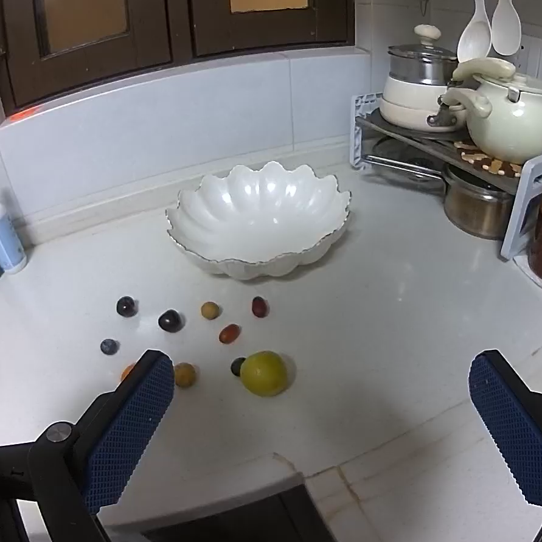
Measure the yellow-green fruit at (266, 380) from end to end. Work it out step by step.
Real size ~ 4.7 cm
Endpoints: (253, 353), (274, 395)
Apparent size = sqrt((274 - 253)**2 + (395 - 353)**2) = 47 px
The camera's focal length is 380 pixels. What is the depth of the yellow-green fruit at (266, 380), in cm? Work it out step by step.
Depth = focal length * real size / apparent size = 380 * 4.7 / 47 = 38.0 cm
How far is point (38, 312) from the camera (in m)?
0.449
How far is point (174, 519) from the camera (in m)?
0.253
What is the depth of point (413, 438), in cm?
32.1
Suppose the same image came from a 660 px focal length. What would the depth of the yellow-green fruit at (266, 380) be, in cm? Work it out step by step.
Depth = focal length * real size / apparent size = 660 * 4.7 / 47 = 66.0 cm
